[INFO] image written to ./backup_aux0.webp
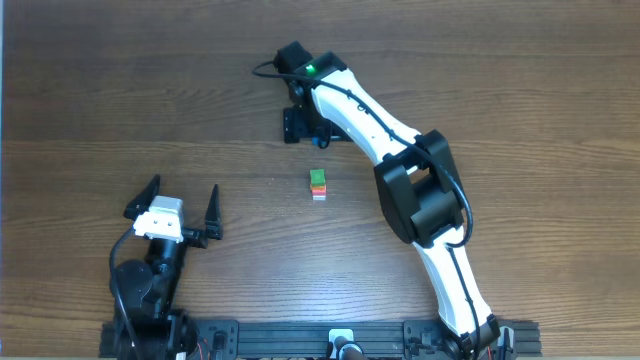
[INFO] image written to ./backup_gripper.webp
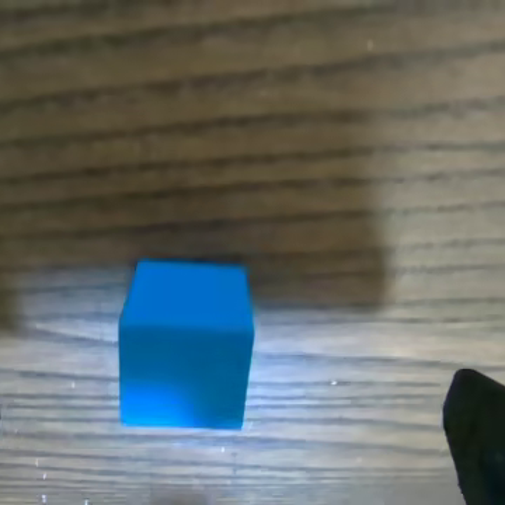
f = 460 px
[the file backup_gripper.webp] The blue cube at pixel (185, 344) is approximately three centimetres in width.
